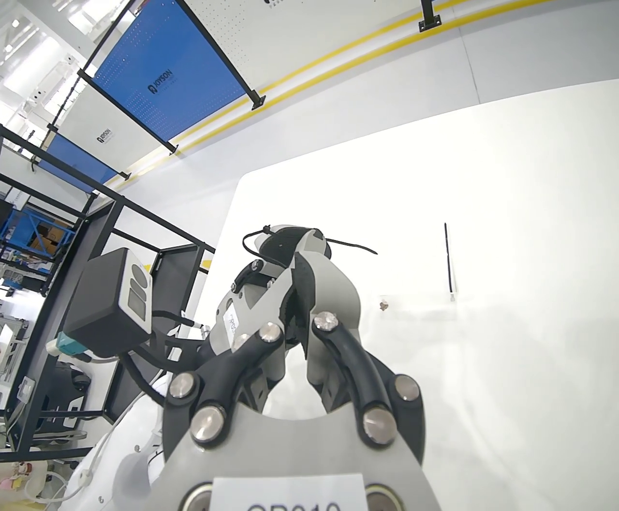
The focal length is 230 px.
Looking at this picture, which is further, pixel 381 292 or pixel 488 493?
pixel 381 292

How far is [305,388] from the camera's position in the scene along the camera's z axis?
34.8 centimetres

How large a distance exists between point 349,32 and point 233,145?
1.469 metres

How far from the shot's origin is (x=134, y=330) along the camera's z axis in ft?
0.446

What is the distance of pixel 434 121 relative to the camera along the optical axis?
41.6 centimetres

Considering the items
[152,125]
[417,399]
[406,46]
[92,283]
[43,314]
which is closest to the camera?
[417,399]

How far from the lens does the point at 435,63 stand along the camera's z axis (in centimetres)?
140.1

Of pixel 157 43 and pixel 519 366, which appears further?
pixel 157 43

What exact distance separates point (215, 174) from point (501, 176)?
2459 mm

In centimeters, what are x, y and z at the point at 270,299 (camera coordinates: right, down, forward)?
(-1.3, 2.0, 10.9)

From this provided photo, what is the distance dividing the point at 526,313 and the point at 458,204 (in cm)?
16.8

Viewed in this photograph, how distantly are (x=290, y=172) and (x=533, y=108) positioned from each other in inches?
18.55

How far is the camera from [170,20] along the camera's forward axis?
1.813 m

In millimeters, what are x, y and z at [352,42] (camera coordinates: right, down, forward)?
(473, -1849, 1898)

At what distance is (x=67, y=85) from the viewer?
3.136m

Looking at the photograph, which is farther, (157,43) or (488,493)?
(157,43)

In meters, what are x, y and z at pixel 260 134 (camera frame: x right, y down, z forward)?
(-0.372, -1.188, 2.257)

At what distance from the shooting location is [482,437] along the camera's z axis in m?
0.228

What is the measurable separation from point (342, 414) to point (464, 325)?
0.959 feet

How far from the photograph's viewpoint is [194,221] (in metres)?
2.223

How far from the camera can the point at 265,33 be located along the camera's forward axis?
1.846 meters

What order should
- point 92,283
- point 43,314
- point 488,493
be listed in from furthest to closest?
point 43,314, point 488,493, point 92,283

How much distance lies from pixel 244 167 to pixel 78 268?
1.689 m
